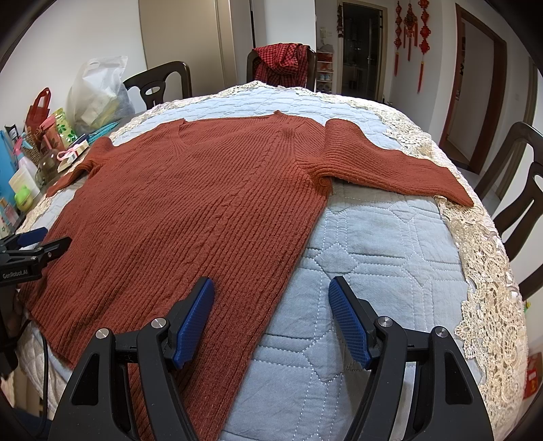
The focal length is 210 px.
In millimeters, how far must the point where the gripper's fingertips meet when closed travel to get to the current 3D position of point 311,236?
45

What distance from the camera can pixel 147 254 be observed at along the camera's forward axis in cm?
12.9

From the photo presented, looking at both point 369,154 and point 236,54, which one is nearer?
point 369,154

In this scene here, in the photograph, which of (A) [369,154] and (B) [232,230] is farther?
(A) [369,154]

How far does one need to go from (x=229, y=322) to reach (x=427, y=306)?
0.401 feet

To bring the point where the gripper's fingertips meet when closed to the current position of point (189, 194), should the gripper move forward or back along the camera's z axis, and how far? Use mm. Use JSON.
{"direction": "forward", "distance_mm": 42}

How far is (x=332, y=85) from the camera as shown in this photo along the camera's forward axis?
2481mm

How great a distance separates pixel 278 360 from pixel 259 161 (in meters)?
0.176

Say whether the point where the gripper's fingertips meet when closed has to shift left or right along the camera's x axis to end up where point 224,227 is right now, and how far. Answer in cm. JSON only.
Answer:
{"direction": "left", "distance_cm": 3.2}

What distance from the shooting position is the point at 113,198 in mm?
179

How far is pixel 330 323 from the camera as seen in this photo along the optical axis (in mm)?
103

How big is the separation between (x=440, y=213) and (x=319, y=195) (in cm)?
12.6

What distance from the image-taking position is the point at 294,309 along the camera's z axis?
0.111 meters

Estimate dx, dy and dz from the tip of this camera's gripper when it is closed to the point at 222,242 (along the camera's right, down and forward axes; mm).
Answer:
(-32, -27, 6)

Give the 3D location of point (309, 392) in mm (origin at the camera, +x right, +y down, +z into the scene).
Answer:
(19, 81, 78)

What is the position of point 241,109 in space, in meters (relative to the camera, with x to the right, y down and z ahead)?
(-0.056, -0.237, 0.366)

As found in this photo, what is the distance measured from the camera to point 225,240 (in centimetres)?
13.6

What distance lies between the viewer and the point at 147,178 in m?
0.204

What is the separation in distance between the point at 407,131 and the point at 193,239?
15.26 inches

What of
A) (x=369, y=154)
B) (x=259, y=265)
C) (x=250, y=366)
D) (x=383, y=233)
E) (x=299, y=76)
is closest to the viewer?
(x=250, y=366)

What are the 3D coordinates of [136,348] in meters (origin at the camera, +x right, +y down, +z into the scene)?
(-0.052, 0.047, 0.059)

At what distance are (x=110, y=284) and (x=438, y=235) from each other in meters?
0.260

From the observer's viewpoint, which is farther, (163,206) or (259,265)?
(163,206)

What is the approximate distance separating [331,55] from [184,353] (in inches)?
132.49

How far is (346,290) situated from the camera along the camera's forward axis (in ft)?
0.319

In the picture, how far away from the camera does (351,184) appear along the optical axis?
0.589ft

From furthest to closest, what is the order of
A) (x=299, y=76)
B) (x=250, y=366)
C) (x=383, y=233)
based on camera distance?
(x=299, y=76), (x=383, y=233), (x=250, y=366)
